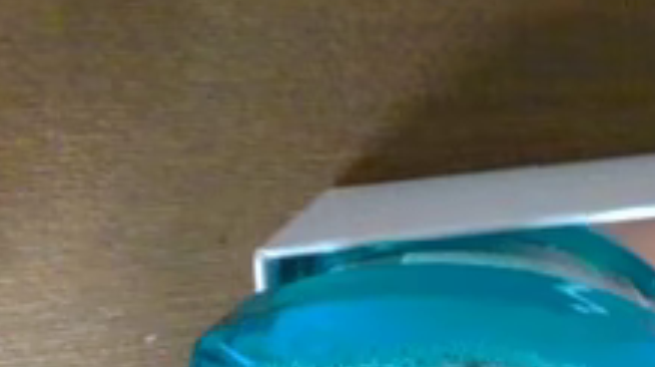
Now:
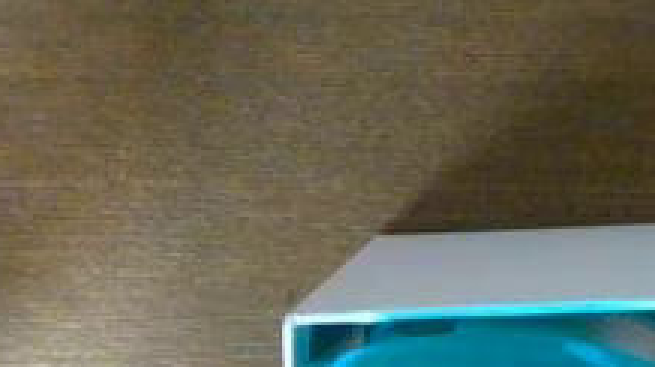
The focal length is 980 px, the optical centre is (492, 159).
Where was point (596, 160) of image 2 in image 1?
[504, 93]
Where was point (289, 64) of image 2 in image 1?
[207, 16]
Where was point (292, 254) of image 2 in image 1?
[221, 198]
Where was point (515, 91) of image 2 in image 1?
[424, 31]
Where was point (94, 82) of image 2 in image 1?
[16, 43]
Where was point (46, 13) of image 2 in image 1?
out of view
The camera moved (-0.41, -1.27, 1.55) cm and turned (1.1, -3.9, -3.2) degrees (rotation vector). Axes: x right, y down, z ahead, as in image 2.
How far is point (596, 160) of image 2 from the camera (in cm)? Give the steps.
In image 1: (504, 93)
Lens distortion: small
Corrected for the turn = (504, 93) rotated by (-1.1, 3.9, 3.2) degrees = (574, 114)
Shift in y = 114 - 160 = -46 px
Pixels from centre = 114 - 159 = -45 px
Depth = (focal length * move down - pixels from centre * move ahead) / shift = (980 * (-1.27) - (-45) * 1.55) / (-46) = (-1244.6 - (-69.75)) / (-46) = -1174.85 / (-46) = 25.5 cm
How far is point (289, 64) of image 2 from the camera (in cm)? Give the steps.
In image 1: (207, 16)
Lens distortion: small
Corrected for the turn = (207, 16) rotated by (-1.1, 3.9, 3.2) degrees = (286, 24)
Shift in y = 24 - 64 = -40 px
Pixels from centre = 24 - 159 = -135 px
Depth = (focal length * move down - pixels from centre * move ahead) / shift = (980 * (-1.27) - (-135) * 1.55) / (-40) = (-1244.6 - (-209.25)) / (-40) = -1035.35 / (-40) = 25.9 cm
